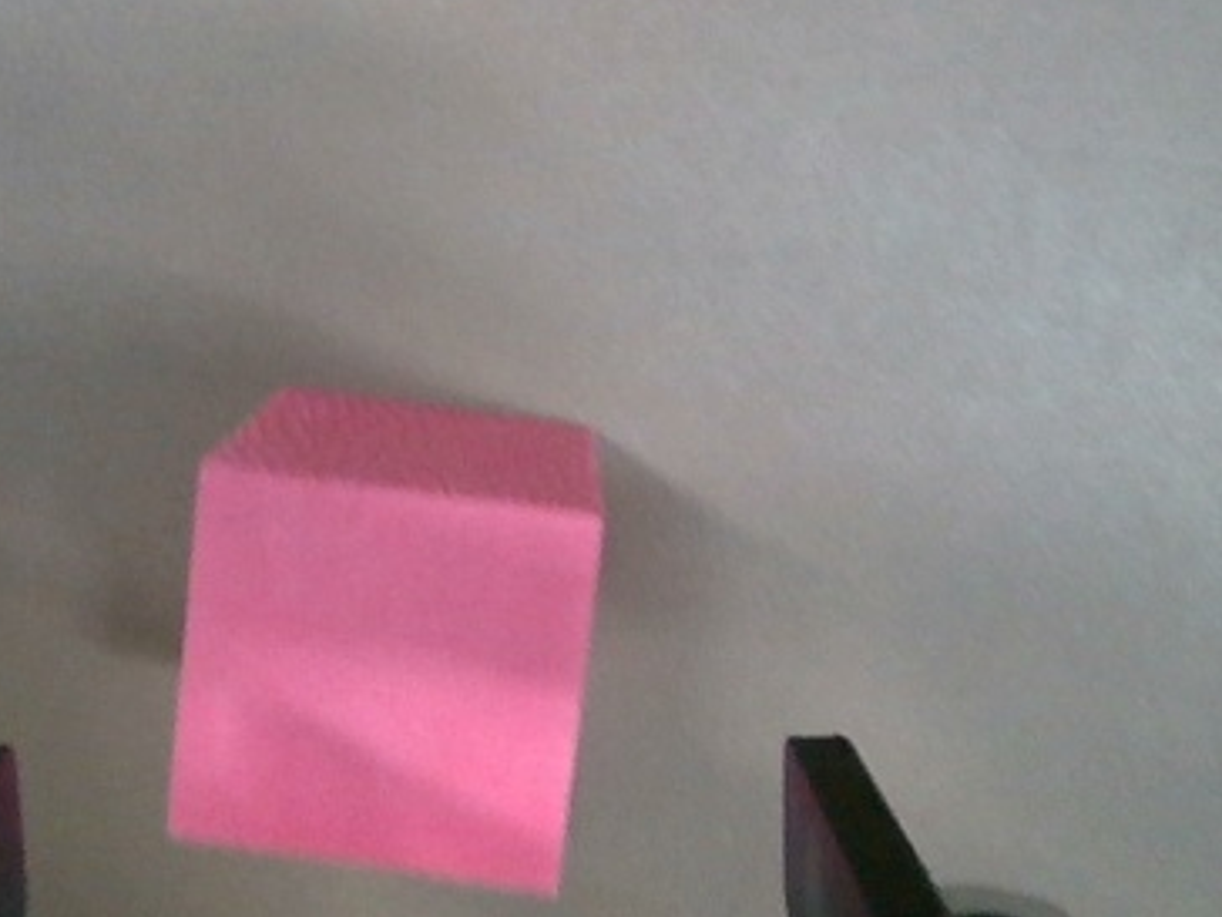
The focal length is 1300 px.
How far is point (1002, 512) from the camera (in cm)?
24.0
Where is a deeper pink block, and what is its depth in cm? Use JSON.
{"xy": [397, 555], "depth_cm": 18.9}
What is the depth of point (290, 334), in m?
0.242
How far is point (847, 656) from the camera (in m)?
0.244
